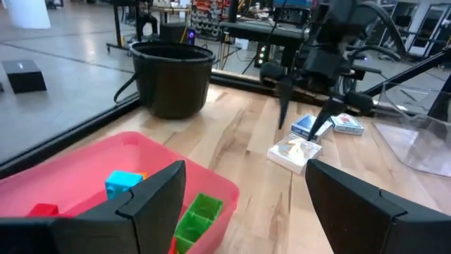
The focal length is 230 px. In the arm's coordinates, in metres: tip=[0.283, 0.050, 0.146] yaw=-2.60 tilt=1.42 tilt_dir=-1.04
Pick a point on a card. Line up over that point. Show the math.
Card: pixel (294, 152)
Going straight down, the gripper lands: below the image
Error right in the image ≈ 0.123 m
Error up in the image ≈ 0.247 m
Image right, in the arm's axes = (cos(yaw), sin(yaw)) = (cos(-2.60), sin(-2.60)) = (-0.857, -0.516)
Image up, in the arm's axes = (-sin(yaw), cos(yaw)) = (0.516, -0.857)
Move = error right * image right + error up * image up = 0.123 * (-0.857, -0.516) + 0.247 * (0.516, -0.857) = (0.022, -0.275) m
New position = tip + move = (0.283, 0.050) + (0.022, -0.275) = (0.305, -0.225) m
Length of the move = sqrt(0.022^2 + (-0.275)^2) = 0.276 m
Lined up already (within 0.02 m)? 0.276 >= 0.02, so no
